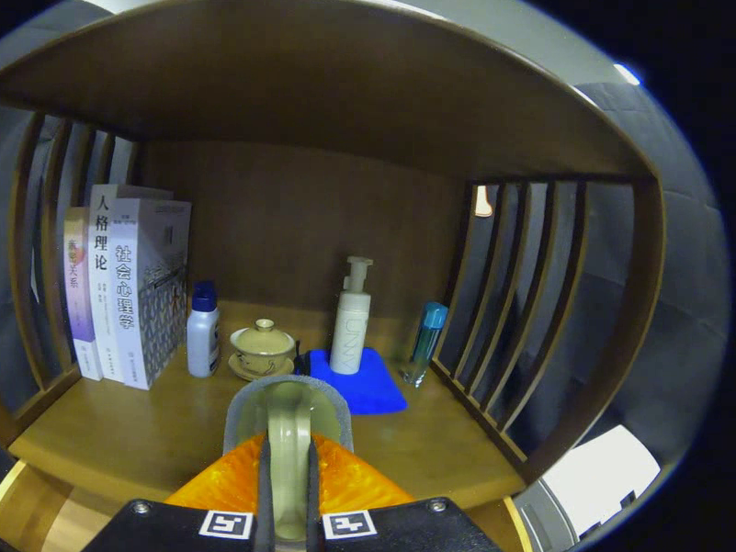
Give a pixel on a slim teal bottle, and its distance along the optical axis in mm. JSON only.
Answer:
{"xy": [425, 342], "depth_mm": 422}

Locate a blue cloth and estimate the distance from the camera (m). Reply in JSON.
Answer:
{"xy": [377, 389], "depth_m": 0.357}

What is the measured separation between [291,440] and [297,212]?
0.370 m

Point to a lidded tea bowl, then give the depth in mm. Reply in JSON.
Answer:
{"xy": [263, 346], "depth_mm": 330}

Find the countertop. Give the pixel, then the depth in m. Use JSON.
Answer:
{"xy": [133, 433], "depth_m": 0.182}

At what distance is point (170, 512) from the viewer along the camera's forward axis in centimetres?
4.2

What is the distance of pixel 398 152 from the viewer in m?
0.384

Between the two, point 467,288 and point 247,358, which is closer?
point 247,358

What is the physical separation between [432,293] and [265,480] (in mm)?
460

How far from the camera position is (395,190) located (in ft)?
1.493

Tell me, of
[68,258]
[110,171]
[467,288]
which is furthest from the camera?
[467,288]

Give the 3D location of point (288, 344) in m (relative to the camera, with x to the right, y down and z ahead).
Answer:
(-0.096, 0.098, 0.354)

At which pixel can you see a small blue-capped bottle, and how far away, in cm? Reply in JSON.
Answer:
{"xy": [203, 331], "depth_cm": 30.2}

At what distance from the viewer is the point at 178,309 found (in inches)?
14.29

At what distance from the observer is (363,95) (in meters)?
0.212

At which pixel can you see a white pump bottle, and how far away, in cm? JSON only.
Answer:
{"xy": [352, 319], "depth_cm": 38.8}

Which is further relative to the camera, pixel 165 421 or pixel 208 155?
pixel 208 155

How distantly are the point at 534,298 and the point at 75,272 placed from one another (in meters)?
0.512

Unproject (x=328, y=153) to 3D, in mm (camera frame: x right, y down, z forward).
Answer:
(-47, -211, 415)

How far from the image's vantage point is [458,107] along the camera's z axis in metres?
0.205

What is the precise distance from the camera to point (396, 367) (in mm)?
475

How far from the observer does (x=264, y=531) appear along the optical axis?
48mm

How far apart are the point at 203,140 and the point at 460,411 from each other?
57.2 cm
